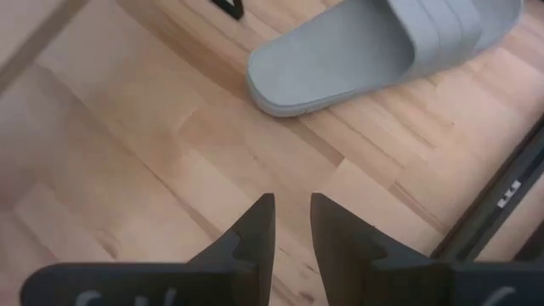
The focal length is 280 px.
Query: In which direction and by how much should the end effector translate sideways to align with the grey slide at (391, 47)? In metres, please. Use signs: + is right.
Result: +0.100
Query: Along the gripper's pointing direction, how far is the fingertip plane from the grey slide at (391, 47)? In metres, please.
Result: 0.171
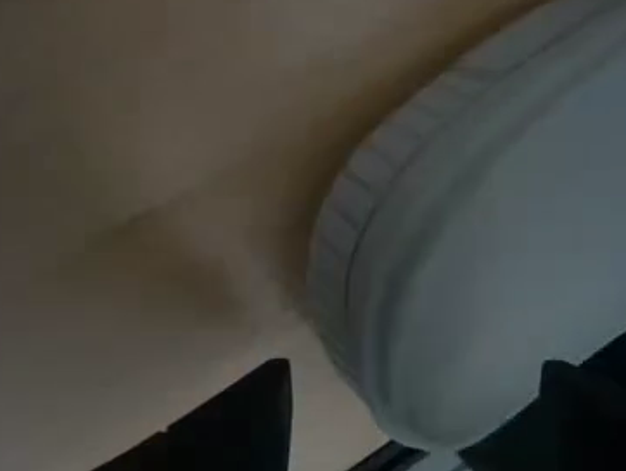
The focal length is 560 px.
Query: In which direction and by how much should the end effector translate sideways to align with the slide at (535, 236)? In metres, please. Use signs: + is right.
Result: +0.024
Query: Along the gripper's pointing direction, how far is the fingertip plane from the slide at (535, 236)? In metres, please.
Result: 0.013
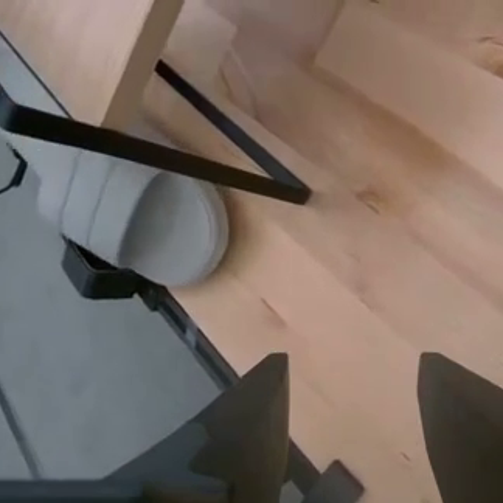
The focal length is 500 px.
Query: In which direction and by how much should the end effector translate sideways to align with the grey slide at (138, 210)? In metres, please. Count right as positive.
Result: -0.122
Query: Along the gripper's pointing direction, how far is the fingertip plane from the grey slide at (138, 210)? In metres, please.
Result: 0.222
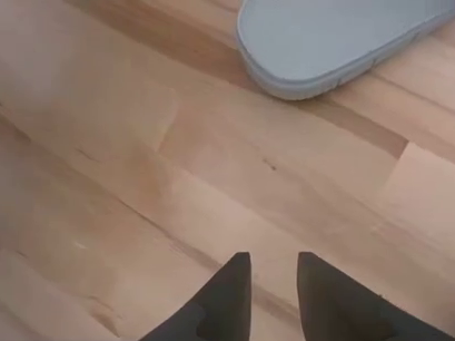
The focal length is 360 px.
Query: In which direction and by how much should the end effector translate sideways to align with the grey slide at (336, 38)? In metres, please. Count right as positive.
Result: +0.044
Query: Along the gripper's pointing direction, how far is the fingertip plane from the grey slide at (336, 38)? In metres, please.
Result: 0.137
